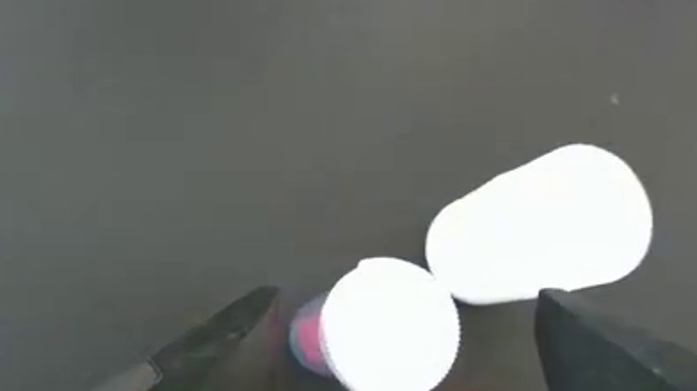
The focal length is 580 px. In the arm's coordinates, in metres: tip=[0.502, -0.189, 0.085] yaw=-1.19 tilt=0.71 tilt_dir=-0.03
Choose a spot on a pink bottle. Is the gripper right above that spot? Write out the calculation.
Pink bottle: at (386, 327)
Spot straight below the gripper: (408, 312)
Gap right in the picture ≈ -0.005 m
Gap up in the picture ≈ -0.004 m
Picture right, in the arm's axes = (cos(yaw), sin(yaw)) = (cos(-1.19), sin(-1.19)) = (0.372, -0.928)
Picture up, in the arm's axes = (-sin(yaw), cos(yaw)) = (0.928, 0.372)
Move = gap right * picture right + gap up * picture up = -0.005 * (0.372, -0.928) + (-0.004) * (0.928, 0.372) = (-0.006, 0.003) m
New position = tip + move = (0.502, -0.189) + (-0.006, 0.003) = (0.496, -0.186) m
Length of the move = sqrt((-0.006)^2 + 0.003^2) = 0.007 m
Lined up (within 0.02 m)? 0.007 < 0.02, so yes
